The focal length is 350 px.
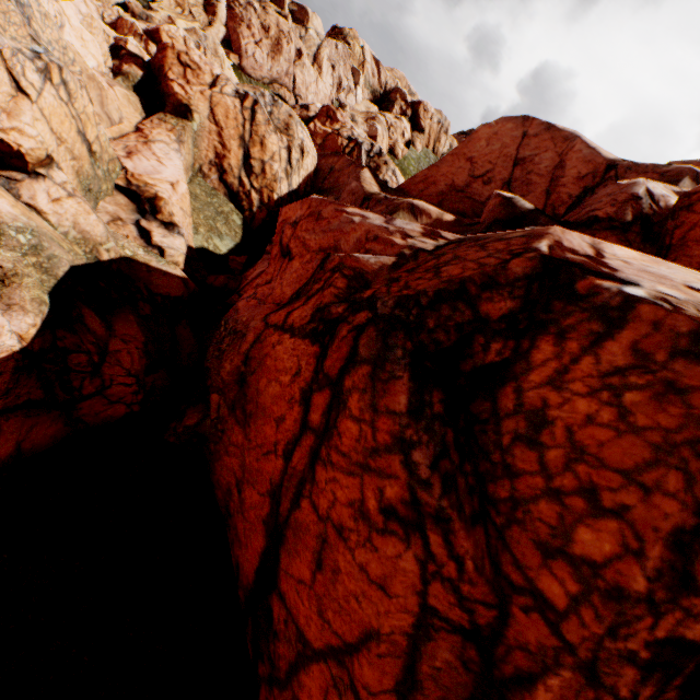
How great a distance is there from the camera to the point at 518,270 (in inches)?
268

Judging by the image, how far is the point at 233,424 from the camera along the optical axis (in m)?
10.5

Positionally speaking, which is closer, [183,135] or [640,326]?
[640,326]

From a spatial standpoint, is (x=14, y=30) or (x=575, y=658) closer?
(x=575, y=658)

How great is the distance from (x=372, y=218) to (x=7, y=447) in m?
11.5

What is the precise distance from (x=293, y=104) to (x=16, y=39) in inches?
1224

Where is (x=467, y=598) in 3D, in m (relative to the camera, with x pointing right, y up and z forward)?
(1.79, -3.78, 5.32)

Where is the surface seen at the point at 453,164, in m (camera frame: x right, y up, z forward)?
(8.95, 16.06, 30.31)

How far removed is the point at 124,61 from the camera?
2183 centimetres

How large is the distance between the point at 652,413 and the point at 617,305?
1.78 metres

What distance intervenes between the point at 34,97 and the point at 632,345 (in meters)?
17.0

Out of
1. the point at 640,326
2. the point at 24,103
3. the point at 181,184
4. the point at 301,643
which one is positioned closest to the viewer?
the point at 640,326

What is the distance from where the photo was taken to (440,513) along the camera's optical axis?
573cm

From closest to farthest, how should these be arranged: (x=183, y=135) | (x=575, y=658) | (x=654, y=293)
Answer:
(x=575, y=658), (x=654, y=293), (x=183, y=135)

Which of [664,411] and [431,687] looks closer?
[664,411]

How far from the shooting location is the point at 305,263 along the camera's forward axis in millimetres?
10812

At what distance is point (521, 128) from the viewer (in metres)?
28.6

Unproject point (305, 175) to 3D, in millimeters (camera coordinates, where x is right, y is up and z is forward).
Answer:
(-3569, 14057, 28203)

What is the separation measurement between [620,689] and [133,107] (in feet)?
97.1

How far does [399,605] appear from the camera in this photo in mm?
5750

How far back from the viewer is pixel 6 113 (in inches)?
401

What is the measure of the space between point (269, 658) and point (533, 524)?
262 inches

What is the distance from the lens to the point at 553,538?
5.08m
